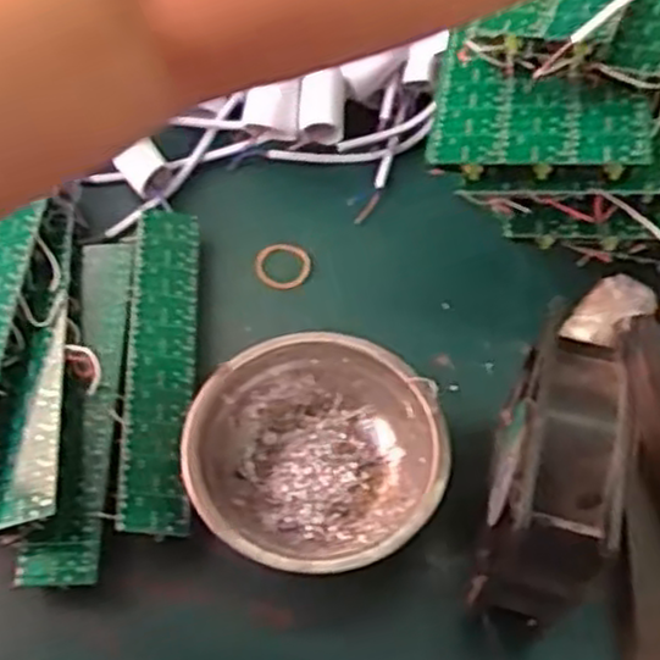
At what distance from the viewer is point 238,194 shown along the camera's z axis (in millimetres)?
571

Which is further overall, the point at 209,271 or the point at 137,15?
the point at 209,271

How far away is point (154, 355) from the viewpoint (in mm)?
482

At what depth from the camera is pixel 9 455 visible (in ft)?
1.42

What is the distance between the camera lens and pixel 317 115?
545mm

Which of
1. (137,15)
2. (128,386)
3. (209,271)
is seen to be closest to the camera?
(137,15)

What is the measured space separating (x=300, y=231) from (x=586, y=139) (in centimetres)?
18.3

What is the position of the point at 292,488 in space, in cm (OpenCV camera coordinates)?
(-2.0, 8.4, 45.9)

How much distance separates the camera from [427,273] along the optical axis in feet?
1.77

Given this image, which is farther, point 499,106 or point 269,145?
point 269,145

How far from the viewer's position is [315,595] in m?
0.43

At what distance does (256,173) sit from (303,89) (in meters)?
0.07

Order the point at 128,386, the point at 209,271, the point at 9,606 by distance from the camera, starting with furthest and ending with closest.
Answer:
the point at 209,271 → the point at 128,386 → the point at 9,606

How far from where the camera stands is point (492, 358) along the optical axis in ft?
1.67

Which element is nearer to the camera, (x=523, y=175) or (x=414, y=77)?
(x=523, y=175)

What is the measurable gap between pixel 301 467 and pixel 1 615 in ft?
0.54

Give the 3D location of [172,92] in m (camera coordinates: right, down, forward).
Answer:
(-0.054, -0.082, 0.306)

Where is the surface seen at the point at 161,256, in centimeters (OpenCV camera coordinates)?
(-10.0, -4.3, 51.9)

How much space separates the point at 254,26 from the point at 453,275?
274mm

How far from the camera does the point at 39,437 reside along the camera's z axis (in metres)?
0.43

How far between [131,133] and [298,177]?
0.27 meters

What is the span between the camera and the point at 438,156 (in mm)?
471

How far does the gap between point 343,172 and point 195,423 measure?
22.2cm
